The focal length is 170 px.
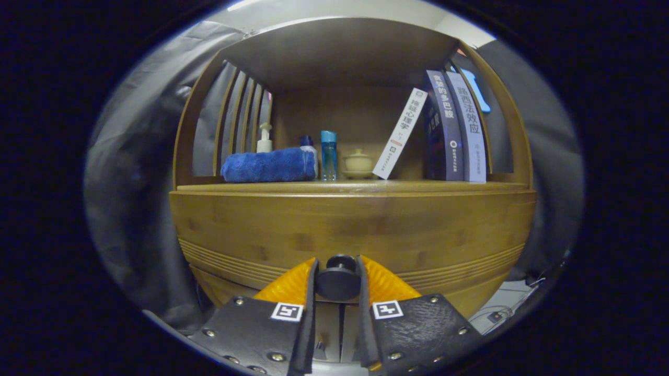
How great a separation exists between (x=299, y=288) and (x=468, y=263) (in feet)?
0.60

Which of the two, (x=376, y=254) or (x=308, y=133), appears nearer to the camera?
(x=376, y=254)

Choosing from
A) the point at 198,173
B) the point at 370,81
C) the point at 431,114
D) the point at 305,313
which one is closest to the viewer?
the point at 305,313

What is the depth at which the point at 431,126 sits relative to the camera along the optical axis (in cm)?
30.5

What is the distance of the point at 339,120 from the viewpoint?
490 millimetres

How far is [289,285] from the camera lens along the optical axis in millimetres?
92

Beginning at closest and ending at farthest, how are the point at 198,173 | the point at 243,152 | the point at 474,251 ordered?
the point at 474,251
the point at 243,152
the point at 198,173

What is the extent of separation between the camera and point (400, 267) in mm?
146

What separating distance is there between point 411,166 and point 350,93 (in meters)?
0.34

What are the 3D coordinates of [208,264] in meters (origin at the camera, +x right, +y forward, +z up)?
(-0.180, 0.166, -0.110)

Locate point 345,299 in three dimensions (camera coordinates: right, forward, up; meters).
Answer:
(0.005, 0.106, -0.090)

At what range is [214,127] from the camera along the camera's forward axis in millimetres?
491

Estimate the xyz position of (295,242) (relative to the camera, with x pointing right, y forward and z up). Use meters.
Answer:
(-0.040, 0.151, -0.050)

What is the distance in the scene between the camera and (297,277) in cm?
10.4

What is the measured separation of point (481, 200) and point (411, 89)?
0.54 metres

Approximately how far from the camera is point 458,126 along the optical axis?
222 millimetres

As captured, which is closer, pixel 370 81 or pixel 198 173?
pixel 370 81

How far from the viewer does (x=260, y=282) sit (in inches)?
6.32

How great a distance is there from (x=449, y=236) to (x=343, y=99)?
53.6 cm

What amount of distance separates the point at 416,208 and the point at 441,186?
37 millimetres

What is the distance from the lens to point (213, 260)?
16.4cm

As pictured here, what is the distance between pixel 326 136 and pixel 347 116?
0.487 ft
